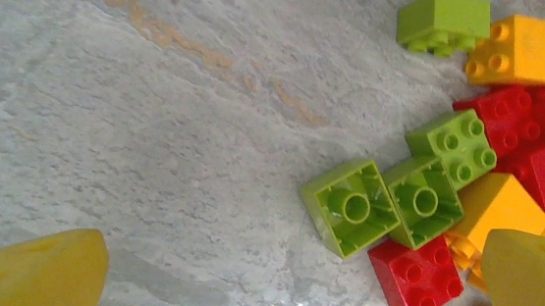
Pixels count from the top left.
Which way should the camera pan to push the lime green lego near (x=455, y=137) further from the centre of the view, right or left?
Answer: left
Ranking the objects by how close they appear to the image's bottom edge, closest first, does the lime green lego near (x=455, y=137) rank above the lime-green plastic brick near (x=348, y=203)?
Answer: no
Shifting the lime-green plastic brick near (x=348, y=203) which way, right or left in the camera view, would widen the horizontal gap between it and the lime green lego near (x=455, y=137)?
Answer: left
